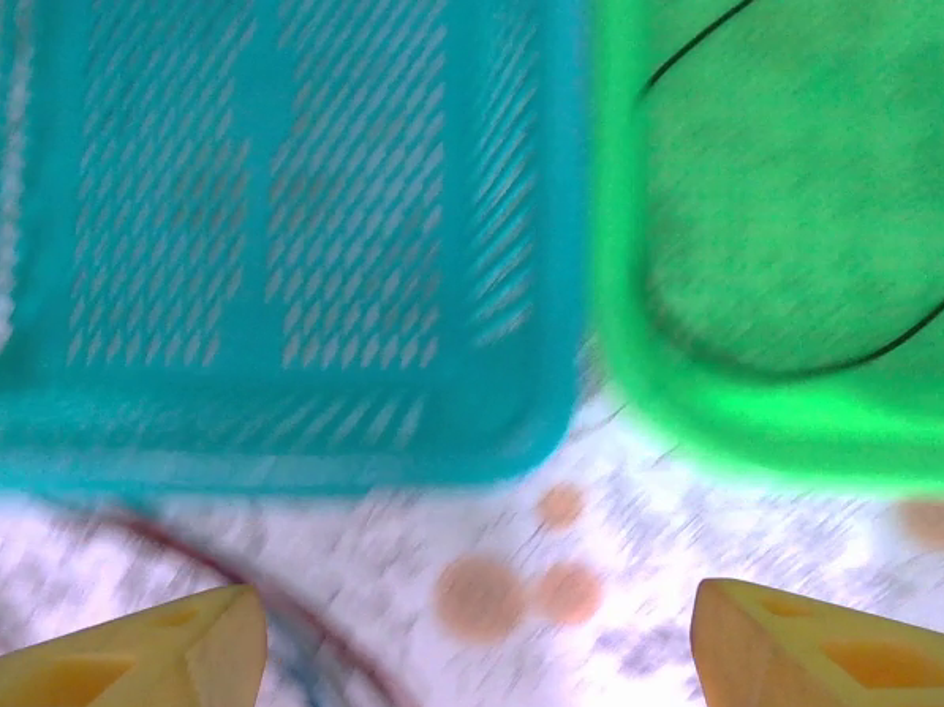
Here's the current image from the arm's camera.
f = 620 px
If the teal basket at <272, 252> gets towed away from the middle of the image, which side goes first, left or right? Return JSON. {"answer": "left"}
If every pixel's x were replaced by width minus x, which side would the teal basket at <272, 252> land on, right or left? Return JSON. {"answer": "right"}
